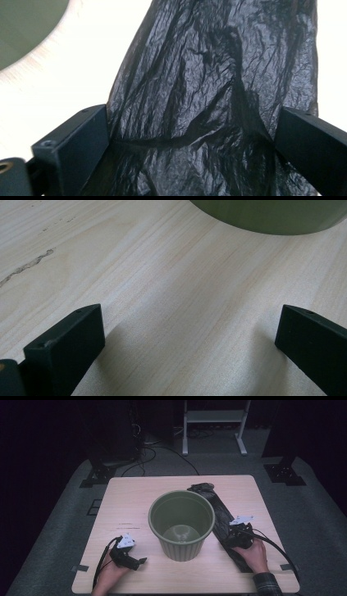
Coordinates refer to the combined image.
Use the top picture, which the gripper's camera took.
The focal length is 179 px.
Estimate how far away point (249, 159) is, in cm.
8.5
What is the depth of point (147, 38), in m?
0.11
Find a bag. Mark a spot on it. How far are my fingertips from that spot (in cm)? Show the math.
Where the fingertips would meet: pixel (187, 108), depth ≈ 11.2 cm
Bag: pixel (212, 89), depth ≈ 9.8 cm
Forward = object depth − fingertip depth = 9.8 − 11.2 = -1.4 cm
Right of the fingertips ≈ 1.3 cm
Down from the fingertips ≈ -1.1 cm
Straight-line distance = √(forward² + right² + down²) = √((-1.4)² + 1.3² + (-1.1)²) = 2.2 cm
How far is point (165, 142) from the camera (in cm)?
8.7
